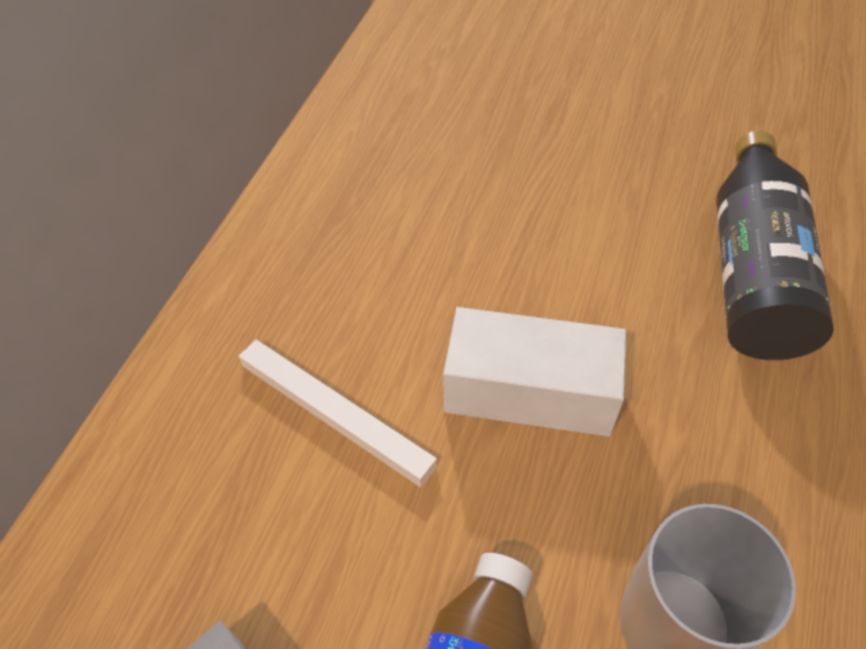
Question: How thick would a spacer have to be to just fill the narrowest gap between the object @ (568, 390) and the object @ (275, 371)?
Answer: 3.5cm

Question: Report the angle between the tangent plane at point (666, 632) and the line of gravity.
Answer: 0°

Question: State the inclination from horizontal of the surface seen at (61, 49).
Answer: 90°

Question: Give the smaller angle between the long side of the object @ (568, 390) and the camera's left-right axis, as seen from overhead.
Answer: 10°

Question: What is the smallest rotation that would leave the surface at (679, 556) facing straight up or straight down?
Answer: 87°

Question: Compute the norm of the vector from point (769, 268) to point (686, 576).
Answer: 20.5cm

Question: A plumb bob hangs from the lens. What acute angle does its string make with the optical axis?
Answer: 35°

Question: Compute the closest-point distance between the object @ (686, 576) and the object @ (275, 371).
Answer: 13.4cm

